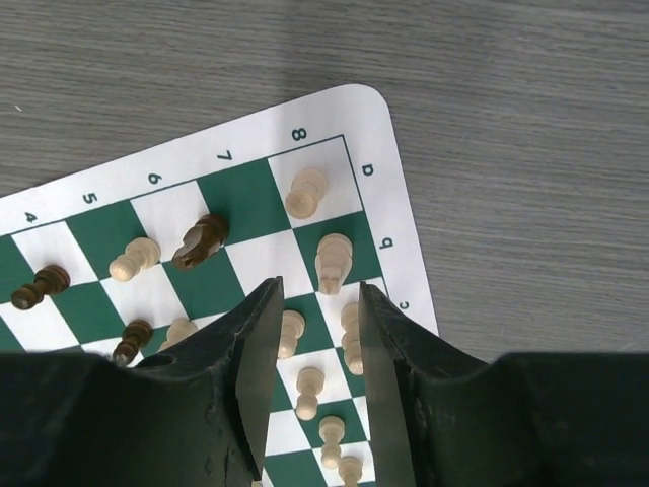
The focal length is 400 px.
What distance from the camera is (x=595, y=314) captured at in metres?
0.206

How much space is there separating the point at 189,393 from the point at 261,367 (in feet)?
0.188

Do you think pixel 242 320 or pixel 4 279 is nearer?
pixel 242 320

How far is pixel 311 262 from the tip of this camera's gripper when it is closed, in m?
0.055

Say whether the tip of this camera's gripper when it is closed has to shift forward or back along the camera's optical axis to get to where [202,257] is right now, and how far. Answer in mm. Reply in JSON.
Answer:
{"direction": "forward", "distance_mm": 19}

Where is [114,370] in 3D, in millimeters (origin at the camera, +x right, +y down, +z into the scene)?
(-21, 13, 40)

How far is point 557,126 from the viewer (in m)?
0.172

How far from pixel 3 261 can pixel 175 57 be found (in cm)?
15.0

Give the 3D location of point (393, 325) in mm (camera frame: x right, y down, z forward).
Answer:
(17, 21, 99)

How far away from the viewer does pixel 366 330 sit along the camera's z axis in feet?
0.396

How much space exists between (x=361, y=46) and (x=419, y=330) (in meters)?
0.124

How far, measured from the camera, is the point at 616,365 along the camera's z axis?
0.034m

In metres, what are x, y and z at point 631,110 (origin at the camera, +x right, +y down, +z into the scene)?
(0.130, -0.057, 0.168)

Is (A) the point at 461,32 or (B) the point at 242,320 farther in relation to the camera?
(A) the point at 461,32

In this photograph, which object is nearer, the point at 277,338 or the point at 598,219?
the point at 277,338

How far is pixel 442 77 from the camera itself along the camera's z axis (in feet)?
0.549

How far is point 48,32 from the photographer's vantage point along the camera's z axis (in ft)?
0.559

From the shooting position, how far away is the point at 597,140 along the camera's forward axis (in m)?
0.173

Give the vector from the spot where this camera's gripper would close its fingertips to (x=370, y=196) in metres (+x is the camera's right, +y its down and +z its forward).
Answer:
(0.024, -0.040, 0.039)

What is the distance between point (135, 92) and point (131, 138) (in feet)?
0.069

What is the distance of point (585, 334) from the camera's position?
0.693ft

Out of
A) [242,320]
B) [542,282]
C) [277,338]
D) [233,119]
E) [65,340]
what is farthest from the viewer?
[65,340]

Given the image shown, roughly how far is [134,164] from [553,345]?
23.7 centimetres

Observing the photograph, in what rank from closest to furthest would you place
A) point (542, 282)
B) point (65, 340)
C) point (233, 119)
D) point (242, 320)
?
point (242, 320)
point (233, 119)
point (542, 282)
point (65, 340)

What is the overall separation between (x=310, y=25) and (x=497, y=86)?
8.3 centimetres

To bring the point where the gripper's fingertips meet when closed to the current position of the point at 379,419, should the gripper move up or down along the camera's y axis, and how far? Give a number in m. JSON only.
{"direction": "down", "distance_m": 0.025}

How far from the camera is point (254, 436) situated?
0.098 metres
